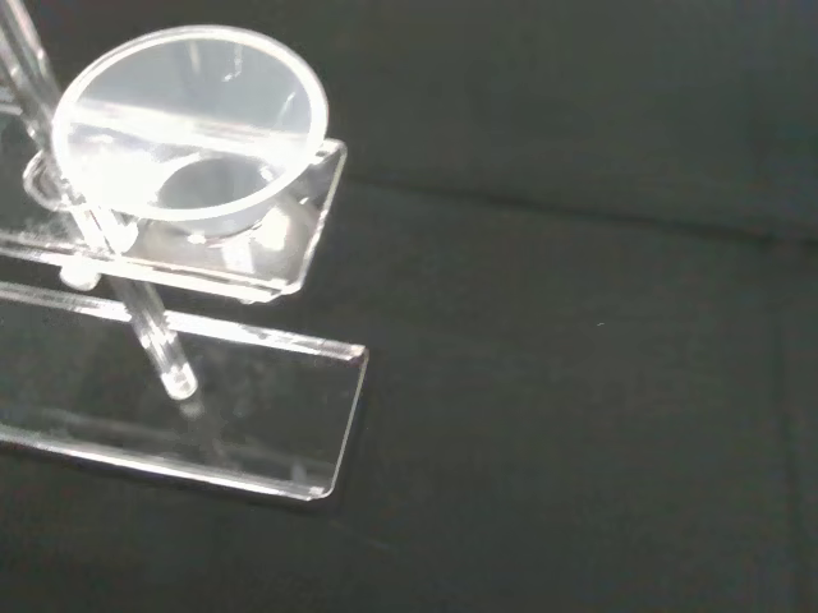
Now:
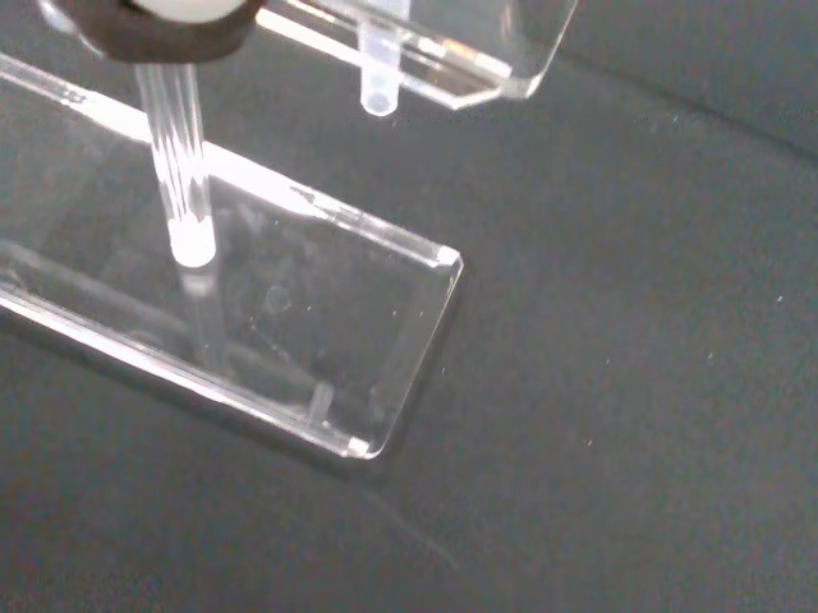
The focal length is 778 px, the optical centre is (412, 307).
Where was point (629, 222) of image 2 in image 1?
[480, 295]
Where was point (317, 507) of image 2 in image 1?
[296, 537]
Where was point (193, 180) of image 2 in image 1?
[167, 342]
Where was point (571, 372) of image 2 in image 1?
[455, 408]
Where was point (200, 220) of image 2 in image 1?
[180, 368]
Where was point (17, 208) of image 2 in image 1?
[61, 387]
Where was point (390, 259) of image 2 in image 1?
[317, 361]
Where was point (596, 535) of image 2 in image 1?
[487, 513]
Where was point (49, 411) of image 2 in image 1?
[109, 514]
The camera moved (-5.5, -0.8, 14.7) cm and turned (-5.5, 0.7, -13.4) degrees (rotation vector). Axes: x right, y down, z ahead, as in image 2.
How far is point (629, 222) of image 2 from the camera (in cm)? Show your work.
Same point in image 1: (480, 295)
Lens distortion: small
Without the rotation = (480, 295) rotated by (5.5, -0.7, 13.4) degrees = (480, 236)
Parallax in x = 480 − 629 = -149 px
Pixels from centre = 480 − 412 = 68 px
Depth = (focal length × move right − pixels from centre × move ahead) / parallax = (778 × (-5.5) − 68 × 14.7) / (-149) = (-4279 − 999.6) / (-149) = -5278.6 / (-149) = 35.4 cm
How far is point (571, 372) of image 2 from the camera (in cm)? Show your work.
Same point in image 1: (455, 408)
Lens distortion: small
Without the rotation = (455, 408) rotated by (5.5, -0.7, 13.4) degrees = (430, 339)
Parallax in x = 430 − 571 = -141 px
Pixels from centre = 430 − 412 = 18 px
Depth = (focal length × move right − pixels from centre × move ahead) / parallax = (778 × (-5.5) − 18 × 14.7) / (-141) = (-4279 − 264.6) / (-141) = -4543.6 / (-141) = 32.2 cm
